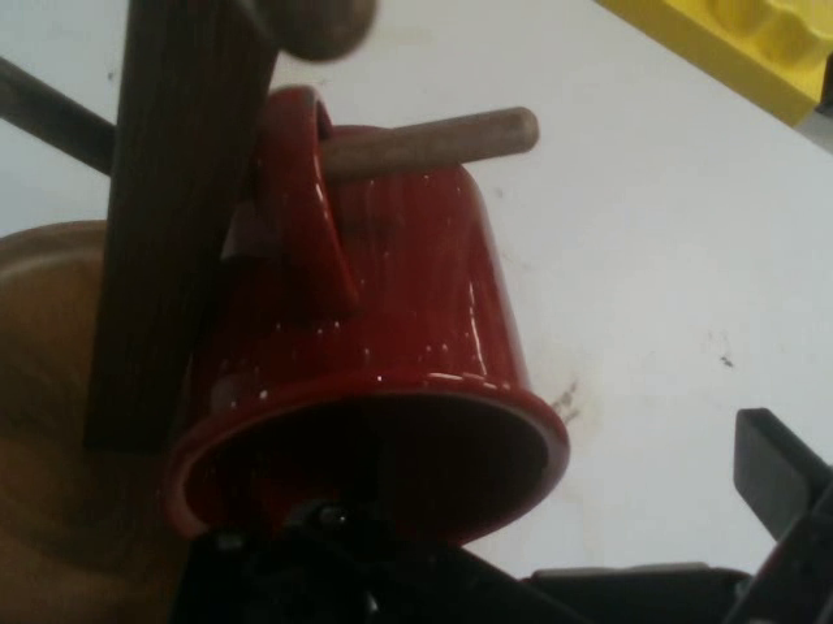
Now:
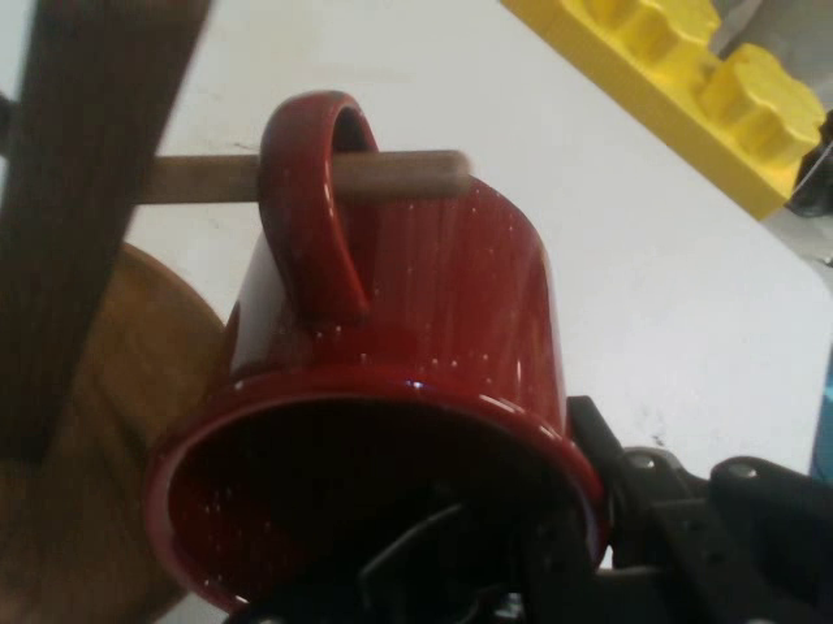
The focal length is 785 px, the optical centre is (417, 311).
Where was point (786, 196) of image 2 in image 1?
[816, 100]
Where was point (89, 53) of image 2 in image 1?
[184, 66]
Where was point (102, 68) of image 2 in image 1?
[197, 77]
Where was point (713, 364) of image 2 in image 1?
[771, 279]
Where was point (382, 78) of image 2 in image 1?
[402, 39]
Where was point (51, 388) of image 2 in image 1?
[161, 386]
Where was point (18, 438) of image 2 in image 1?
[131, 437]
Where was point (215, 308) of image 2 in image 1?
hidden
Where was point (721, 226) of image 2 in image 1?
[759, 139]
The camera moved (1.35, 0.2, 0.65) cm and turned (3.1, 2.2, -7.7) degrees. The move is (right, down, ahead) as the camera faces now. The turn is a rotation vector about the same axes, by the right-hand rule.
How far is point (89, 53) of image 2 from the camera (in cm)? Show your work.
Same point in image 1: (184, 66)
Lens distortion: small
Corrected for the turn = (184, 66) rotated by (-3.1, -2.2, 7.7) degrees = (187, 79)
Disparity in x = 187 − 89 = 98 px
Pixels from centre = 187 − 417 = -230 px
Depth = (focal length × move right − pixels from centre × move ahead) / disparity = (785 × 1.35 − (-230) × 0.65) / 98 = (1059.75 − (-149.5)) / 98 = 1209.25 / 98 = 12.3 cm
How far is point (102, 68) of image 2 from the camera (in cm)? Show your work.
Same point in image 1: (197, 77)
Lens distortion: small
Corrected for the turn = (197, 77) rotated by (-3.1, -2.2, 7.7) degrees = (198, 91)
Disparity in x = 198 − 102 = 96 px
Pixels from centre = 198 − 417 = -219 px
Depth = (focal length × move right − pixels from centre × move ahead) / disparity = (785 × 1.35 − (-219) × 0.65) / 96 = (1059.75 − (-142.35)) / 96 = 1202.1 / 96 = 12.5 cm
